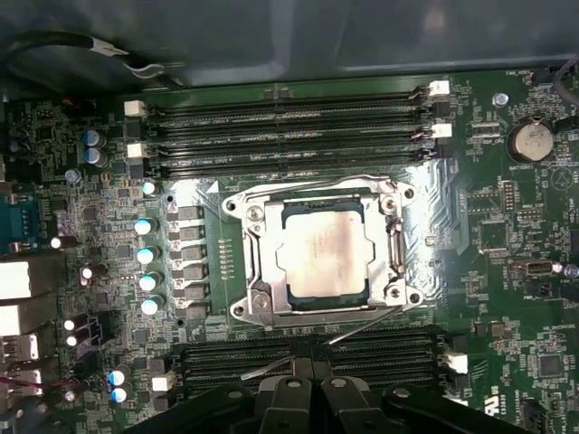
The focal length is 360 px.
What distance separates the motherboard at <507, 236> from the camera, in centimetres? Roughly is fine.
19 centimetres.
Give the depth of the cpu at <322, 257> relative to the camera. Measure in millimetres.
185 millimetres.
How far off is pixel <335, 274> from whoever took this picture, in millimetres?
186 millimetres.
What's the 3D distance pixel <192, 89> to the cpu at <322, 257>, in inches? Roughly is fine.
4 inches.
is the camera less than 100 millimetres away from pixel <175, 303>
No.
